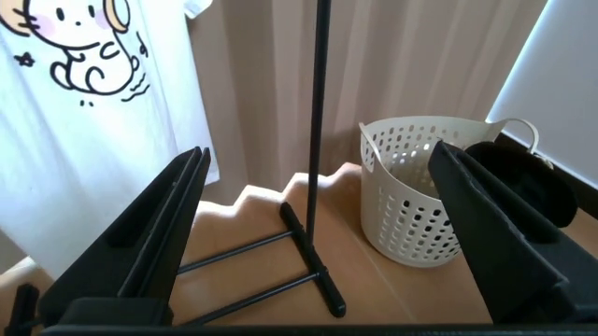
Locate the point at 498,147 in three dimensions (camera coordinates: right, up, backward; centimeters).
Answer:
(50.1, 5.2, -77.1)

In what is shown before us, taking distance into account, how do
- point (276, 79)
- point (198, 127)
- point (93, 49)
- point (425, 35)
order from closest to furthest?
point (93, 49), point (198, 127), point (276, 79), point (425, 35)

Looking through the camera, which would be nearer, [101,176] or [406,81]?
[101,176]

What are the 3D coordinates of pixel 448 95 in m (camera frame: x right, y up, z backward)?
(0.578, 0.278, -1.184)

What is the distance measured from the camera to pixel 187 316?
2.612 feet

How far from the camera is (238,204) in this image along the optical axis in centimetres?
109.8

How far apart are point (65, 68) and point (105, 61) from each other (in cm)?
5.2

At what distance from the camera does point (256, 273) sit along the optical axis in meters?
0.896

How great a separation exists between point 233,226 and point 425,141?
70.1cm

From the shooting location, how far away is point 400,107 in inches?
43.87

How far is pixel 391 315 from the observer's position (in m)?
0.815

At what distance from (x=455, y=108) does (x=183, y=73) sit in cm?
109.6

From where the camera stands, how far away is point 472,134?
0.947 meters

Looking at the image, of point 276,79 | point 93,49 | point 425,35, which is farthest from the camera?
point 425,35

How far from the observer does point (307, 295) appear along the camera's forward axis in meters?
0.852

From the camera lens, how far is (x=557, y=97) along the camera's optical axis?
3.745 ft

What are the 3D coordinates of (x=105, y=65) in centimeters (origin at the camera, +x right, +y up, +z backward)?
(-25.7, 13.6, -40.5)

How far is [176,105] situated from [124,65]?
0.537 feet

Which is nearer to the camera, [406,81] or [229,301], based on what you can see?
[229,301]

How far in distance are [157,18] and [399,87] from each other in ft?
2.596

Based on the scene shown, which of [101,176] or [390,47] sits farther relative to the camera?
[390,47]

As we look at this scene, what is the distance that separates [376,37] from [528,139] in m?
0.855

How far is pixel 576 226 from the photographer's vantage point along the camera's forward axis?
3.538 ft
